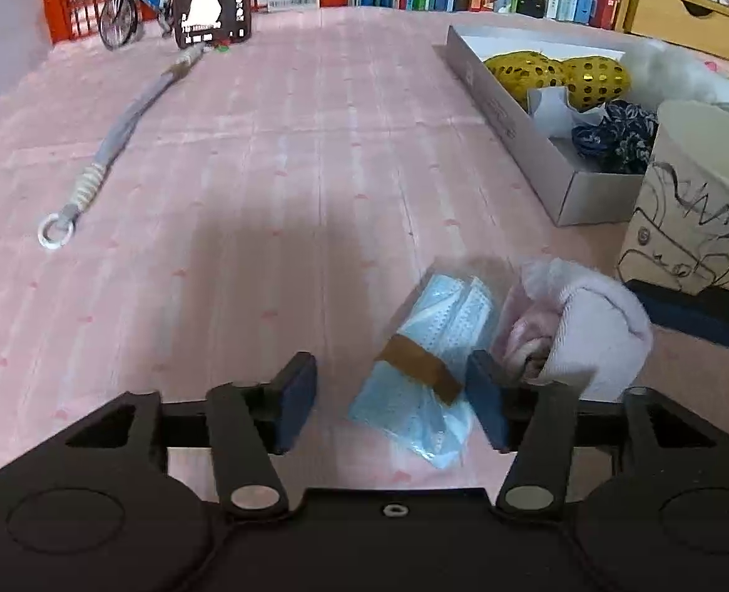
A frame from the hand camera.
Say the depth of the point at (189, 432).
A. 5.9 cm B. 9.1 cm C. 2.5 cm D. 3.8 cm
B
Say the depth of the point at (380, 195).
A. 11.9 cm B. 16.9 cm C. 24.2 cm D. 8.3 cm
C
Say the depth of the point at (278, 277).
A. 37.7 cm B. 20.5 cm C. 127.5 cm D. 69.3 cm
B
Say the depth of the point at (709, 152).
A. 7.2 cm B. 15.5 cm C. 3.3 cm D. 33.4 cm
B
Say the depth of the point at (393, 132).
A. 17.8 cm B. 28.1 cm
B
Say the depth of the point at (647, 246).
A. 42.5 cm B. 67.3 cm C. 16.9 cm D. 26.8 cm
C
